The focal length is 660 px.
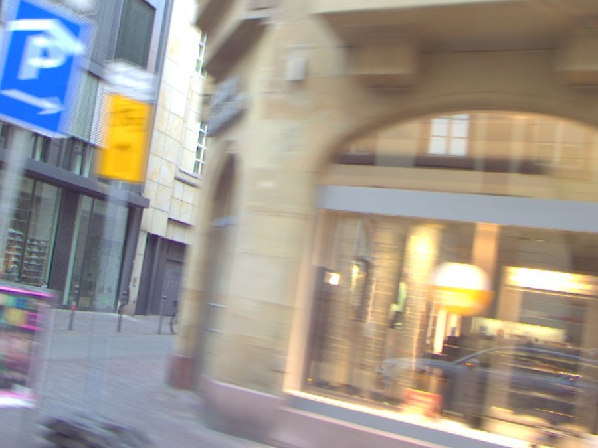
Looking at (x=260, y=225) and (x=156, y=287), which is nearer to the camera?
(x=260, y=225)

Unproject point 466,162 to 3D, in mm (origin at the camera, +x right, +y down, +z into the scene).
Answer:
(2062, -726, 8571)

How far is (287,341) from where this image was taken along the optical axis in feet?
21.4

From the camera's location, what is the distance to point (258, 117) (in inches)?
277

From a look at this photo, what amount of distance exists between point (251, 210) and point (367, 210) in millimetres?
1198

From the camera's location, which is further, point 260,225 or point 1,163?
point 1,163

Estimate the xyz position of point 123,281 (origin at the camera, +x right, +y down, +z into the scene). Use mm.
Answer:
(-6402, 1981, 23251)

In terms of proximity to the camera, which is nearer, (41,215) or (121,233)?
(41,215)

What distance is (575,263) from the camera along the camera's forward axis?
674 inches

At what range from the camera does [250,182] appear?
6929mm

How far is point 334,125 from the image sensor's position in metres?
6.67

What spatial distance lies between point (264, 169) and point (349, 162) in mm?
2728

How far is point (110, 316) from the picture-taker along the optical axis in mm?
22117

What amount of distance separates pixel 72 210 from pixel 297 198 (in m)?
15.8

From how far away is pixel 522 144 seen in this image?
748 centimetres

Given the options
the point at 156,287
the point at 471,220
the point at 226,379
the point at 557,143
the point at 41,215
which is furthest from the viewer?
the point at 156,287

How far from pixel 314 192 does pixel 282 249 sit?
25.8 inches

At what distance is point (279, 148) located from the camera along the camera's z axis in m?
6.86

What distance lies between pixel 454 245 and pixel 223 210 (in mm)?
6932

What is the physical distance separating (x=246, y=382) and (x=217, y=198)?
2.97 metres

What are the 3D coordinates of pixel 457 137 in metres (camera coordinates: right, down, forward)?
(1.71, -0.91, 7.51)

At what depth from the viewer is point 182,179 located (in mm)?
26591

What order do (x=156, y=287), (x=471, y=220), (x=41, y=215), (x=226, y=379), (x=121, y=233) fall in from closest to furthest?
(x=471, y=220), (x=226, y=379), (x=41, y=215), (x=121, y=233), (x=156, y=287)
